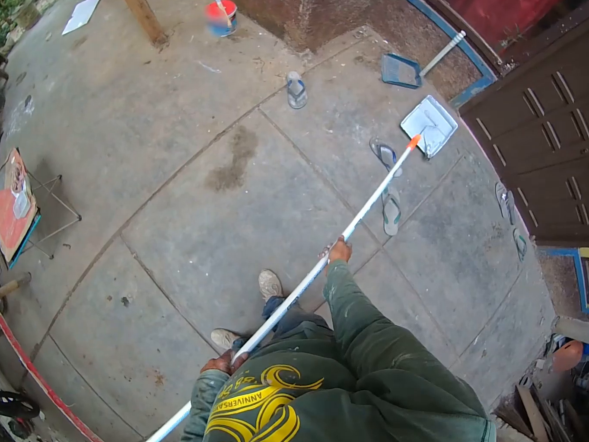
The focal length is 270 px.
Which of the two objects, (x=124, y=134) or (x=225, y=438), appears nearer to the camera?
(x=225, y=438)

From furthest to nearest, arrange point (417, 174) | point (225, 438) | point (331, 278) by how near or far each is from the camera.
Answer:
point (417, 174) → point (331, 278) → point (225, 438)

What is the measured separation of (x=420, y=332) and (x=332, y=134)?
4.046 feet

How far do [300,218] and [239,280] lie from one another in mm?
436

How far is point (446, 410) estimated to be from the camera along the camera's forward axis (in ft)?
0.50

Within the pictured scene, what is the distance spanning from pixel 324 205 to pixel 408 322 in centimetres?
81.7

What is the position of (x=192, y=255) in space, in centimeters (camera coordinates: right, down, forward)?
(-50.7, 17.0, 125.8)

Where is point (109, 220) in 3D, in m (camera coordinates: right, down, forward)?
(-1.018, -0.017, 1.218)

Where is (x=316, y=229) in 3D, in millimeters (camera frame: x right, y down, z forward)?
(111, 40, 1329)

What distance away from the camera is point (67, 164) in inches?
49.09

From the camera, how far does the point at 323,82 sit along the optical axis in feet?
4.50

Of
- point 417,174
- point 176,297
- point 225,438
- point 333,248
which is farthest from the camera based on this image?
point 417,174

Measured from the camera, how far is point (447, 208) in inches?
55.84

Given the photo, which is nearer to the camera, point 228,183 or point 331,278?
point 331,278

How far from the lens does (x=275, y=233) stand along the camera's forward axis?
4.303 feet

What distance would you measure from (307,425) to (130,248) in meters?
1.34

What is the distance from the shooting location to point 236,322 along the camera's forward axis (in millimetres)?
1251

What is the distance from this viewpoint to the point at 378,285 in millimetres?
1332

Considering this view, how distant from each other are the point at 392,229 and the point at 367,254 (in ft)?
0.63

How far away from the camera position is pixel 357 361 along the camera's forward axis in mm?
358

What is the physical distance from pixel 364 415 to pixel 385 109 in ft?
5.05

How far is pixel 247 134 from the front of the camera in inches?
51.98

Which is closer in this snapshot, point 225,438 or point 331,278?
point 225,438
